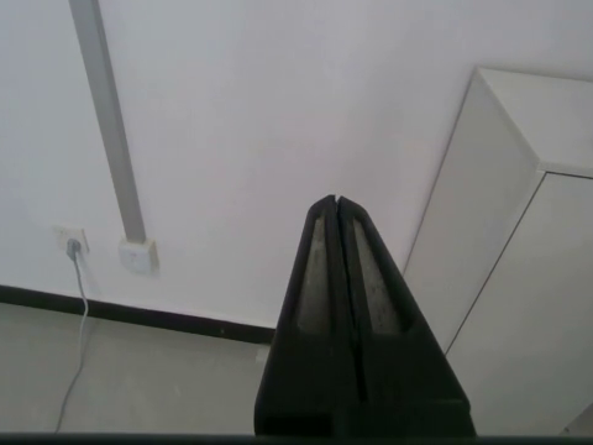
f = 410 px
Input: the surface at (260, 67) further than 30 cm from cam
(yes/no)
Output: Yes.
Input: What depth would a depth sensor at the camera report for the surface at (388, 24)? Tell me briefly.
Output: I'd say 62.6 cm.
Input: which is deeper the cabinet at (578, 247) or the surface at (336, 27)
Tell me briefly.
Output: The surface at (336, 27) is farther.
